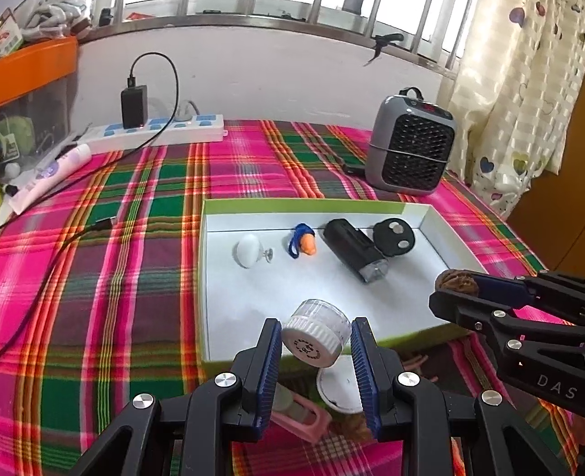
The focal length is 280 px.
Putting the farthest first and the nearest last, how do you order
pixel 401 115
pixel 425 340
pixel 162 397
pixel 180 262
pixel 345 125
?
pixel 345 125
pixel 401 115
pixel 180 262
pixel 425 340
pixel 162 397

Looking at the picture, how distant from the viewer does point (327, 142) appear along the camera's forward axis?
1.588ft

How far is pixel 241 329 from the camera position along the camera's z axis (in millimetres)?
180

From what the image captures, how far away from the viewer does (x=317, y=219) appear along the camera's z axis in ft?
0.874

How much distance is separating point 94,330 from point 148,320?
1.80 inches

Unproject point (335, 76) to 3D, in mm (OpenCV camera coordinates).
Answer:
(91, -374, 561)

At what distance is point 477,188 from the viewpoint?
719 mm

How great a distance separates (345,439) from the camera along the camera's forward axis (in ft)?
0.429

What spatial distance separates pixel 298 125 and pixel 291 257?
388mm

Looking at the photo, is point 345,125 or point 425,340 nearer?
point 425,340

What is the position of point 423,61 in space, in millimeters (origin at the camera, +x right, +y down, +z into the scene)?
(331, -474, 568)

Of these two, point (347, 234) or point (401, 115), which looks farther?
point (401, 115)

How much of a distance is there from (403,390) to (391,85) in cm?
71.8

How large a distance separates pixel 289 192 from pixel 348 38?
457 mm

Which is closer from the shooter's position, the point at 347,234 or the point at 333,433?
the point at 333,433

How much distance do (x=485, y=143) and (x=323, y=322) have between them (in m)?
0.819

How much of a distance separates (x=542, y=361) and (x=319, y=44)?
2.119 feet

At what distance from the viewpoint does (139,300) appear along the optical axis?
184 millimetres

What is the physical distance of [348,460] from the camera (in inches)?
4.73

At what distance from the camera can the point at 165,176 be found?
318 mm

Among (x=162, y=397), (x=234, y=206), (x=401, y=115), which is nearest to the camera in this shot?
(x=162, y=397)

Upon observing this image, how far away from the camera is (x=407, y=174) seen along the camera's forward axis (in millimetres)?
336

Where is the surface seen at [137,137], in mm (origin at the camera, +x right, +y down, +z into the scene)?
(-242, -158, 367)
